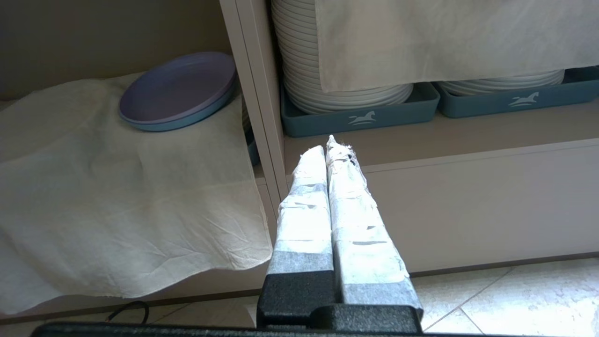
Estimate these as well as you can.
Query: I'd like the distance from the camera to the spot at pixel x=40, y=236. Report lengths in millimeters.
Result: 458
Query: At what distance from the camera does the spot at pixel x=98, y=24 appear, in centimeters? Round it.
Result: 58
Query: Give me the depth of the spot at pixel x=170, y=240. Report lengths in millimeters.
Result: 468
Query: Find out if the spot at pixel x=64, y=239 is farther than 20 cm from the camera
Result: Yes.
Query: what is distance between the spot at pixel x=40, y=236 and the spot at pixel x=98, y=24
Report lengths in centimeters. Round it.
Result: 41
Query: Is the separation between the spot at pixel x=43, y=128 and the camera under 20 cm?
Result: No.
